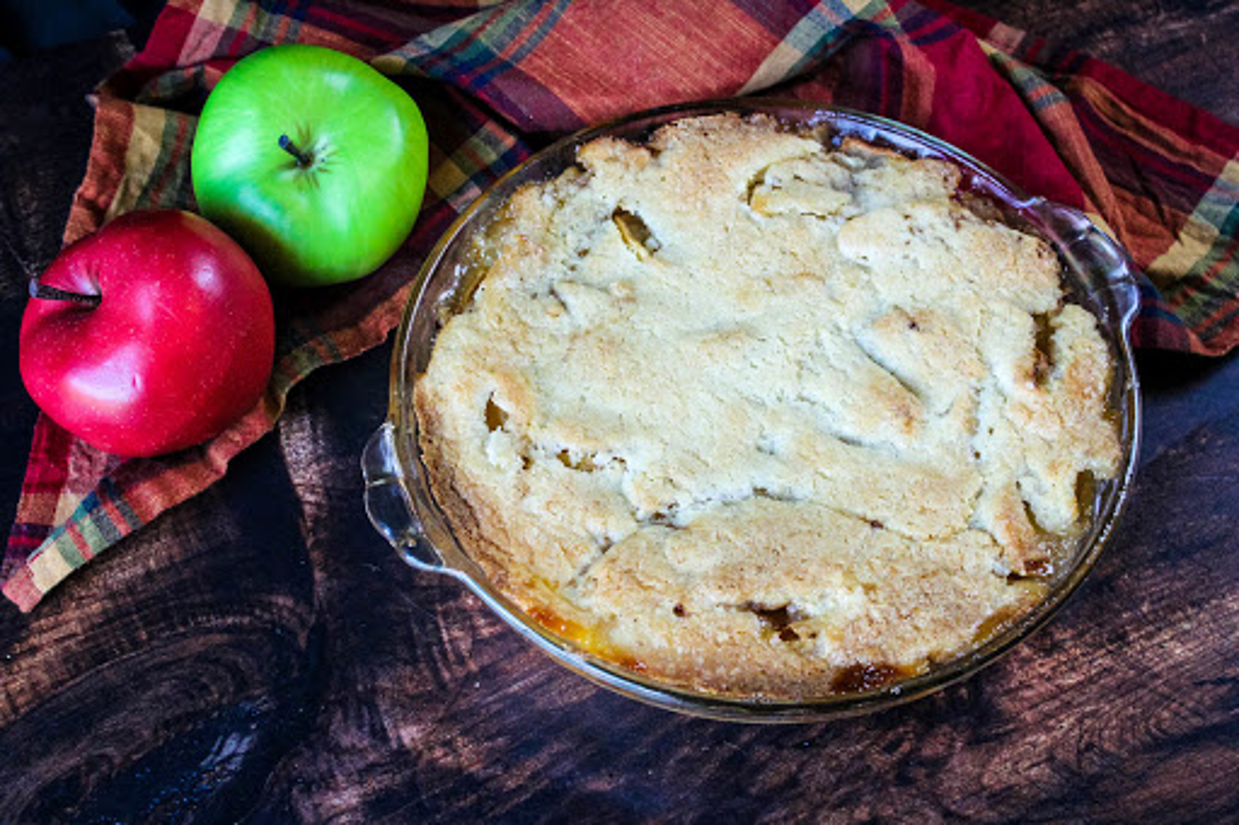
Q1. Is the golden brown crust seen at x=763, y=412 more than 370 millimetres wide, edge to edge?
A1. nope

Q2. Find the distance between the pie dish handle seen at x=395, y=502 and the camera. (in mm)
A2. 570 millimetres

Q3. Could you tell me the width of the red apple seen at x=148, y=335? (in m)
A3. 0.083 metres

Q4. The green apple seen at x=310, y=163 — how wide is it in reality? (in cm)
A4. 8.3 centimetres

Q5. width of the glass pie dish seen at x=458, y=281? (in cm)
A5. 25.0 centimetres

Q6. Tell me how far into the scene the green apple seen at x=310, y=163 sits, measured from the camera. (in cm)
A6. 60.6 centimetres

